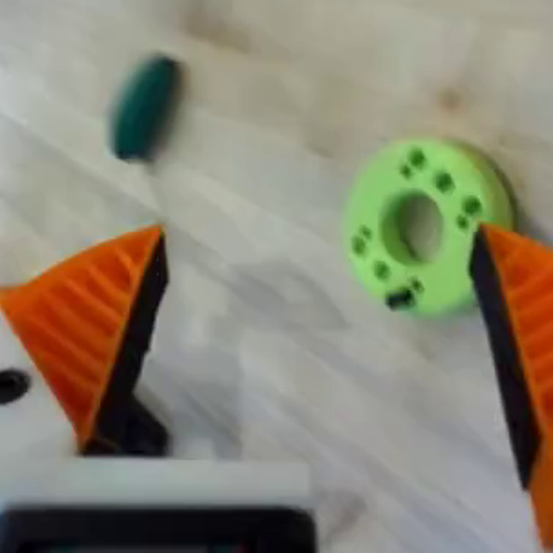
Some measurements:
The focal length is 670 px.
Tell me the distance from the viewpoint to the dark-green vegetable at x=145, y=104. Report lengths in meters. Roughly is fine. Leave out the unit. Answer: 0.49
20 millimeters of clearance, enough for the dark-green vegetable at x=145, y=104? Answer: no
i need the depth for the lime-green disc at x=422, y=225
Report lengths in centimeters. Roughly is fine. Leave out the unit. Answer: 35
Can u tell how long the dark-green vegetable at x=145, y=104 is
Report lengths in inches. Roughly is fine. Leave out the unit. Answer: 3
